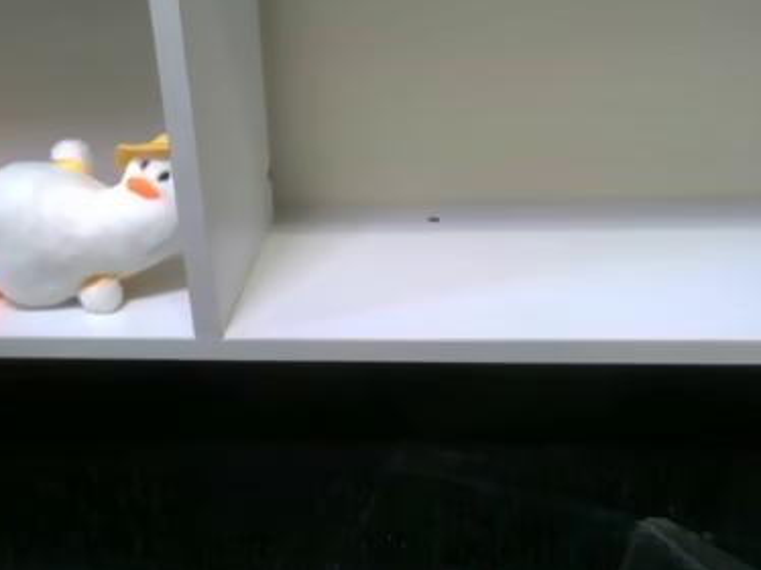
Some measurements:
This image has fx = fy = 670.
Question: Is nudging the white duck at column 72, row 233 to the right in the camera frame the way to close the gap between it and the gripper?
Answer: yes

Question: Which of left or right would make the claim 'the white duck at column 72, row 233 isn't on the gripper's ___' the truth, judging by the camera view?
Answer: right

